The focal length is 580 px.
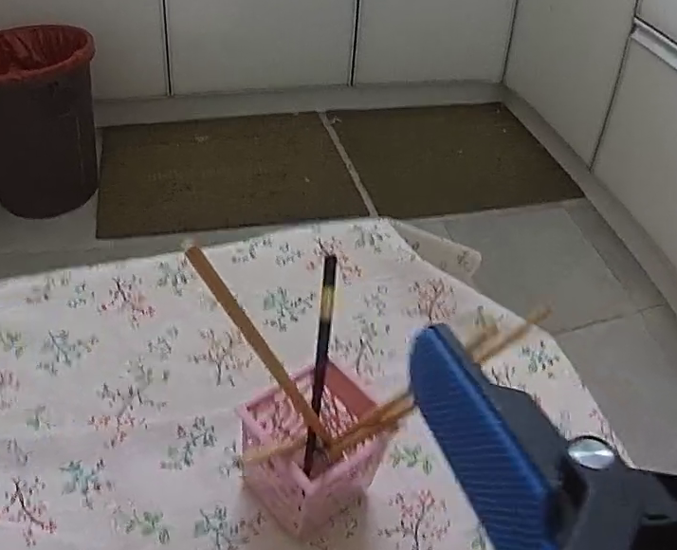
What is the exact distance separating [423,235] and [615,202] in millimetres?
629

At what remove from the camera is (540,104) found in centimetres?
123.8

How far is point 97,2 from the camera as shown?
0.964 m

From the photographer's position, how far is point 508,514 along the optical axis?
3.25 inches

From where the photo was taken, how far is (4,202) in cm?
95.0

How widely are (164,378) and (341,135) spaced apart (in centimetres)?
90.6

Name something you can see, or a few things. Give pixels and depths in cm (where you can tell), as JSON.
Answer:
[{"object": "small pink slotted holder", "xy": [311, 462]}, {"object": "red liner", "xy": [26, 53], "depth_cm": 91.4}]

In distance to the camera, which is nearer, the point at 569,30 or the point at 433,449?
the point at 433,449

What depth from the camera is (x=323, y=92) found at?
1.276 m

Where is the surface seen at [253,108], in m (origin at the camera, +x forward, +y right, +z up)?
(1.255, -0.184, 0.369)

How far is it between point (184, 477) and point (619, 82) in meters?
0.989

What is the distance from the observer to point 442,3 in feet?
3.866

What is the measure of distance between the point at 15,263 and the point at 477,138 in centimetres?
101.5

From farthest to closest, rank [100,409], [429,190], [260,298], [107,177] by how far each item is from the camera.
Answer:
1. [429,190]
2. [107,177]
3. [260,298]
4. [100,409]

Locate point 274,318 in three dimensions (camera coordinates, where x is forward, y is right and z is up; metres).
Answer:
(0.524, -0.056, -0.039)

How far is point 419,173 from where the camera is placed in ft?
3.913

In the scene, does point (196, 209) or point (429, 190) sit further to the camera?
point (429, 190)

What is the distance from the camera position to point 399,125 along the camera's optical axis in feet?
4.332
